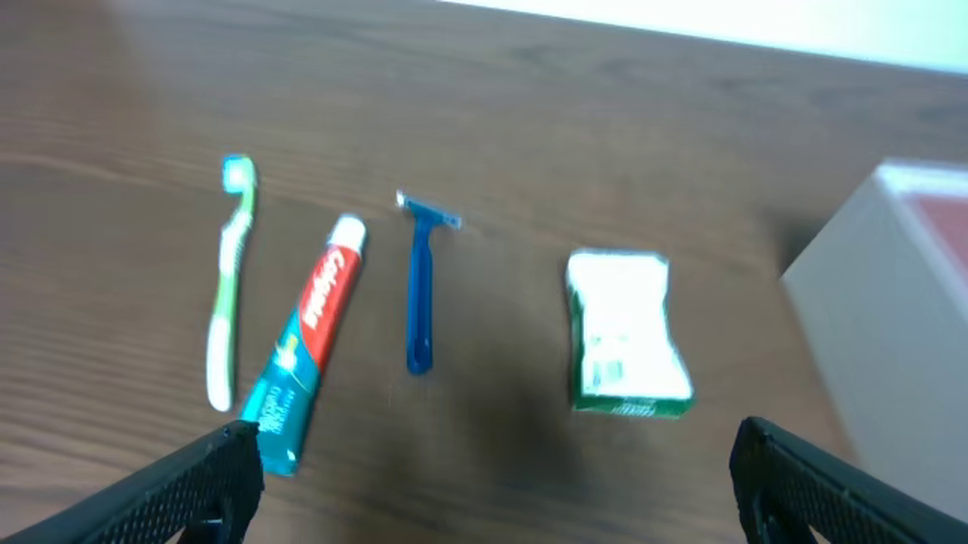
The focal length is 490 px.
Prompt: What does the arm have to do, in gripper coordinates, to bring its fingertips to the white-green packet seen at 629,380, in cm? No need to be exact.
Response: It's 7cm right, 8cm down and 12cm forward in the gripper's frame.

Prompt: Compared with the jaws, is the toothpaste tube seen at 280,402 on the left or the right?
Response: I'd say left.

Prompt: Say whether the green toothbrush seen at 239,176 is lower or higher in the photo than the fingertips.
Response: The green toothbrush seen at 239,176 is higher in the photo.

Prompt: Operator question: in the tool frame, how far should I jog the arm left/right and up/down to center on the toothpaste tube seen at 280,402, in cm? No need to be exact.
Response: To line the gripper up with the toothpaste tube seen at 280,402 in its own frame, it should move 10cm left and 8cm down.

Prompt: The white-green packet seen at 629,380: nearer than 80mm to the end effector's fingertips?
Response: No

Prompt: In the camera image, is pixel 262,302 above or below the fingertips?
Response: In the camera image, pixel 262,302 is above the fingertips.

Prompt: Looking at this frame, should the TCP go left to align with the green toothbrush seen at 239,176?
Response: Yes

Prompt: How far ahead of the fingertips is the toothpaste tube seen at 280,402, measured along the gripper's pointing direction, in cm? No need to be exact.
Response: Around 11cm to go.

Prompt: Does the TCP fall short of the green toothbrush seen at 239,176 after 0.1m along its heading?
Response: Yes

